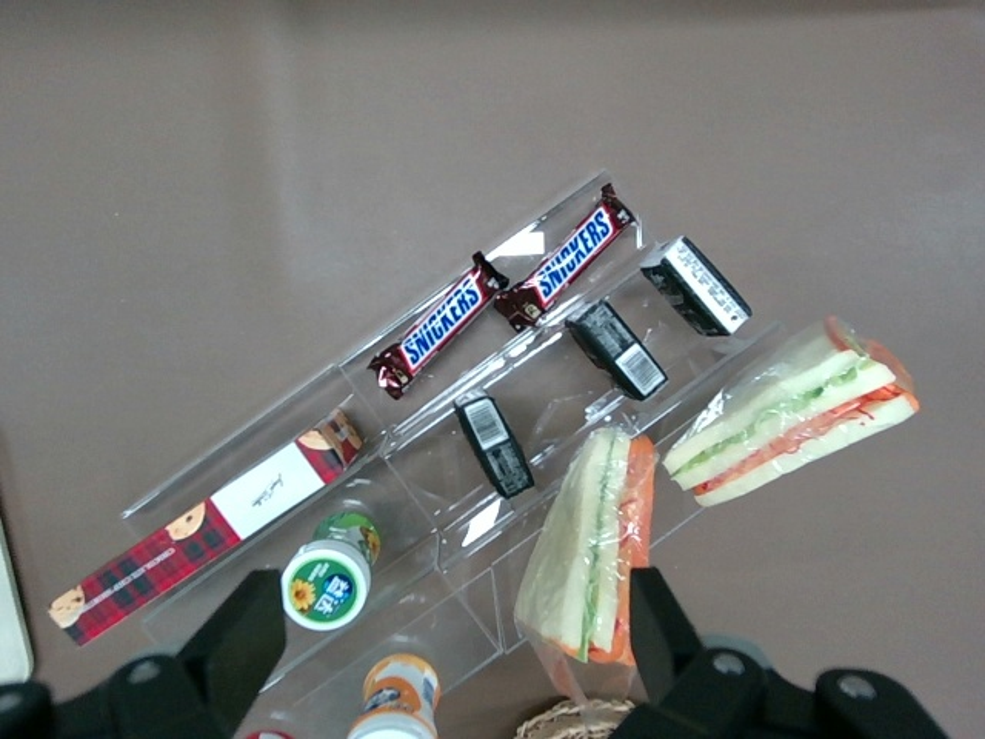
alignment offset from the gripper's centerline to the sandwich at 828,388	7.3 inches right / 0.9 inches up
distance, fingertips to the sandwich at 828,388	9.9 inches
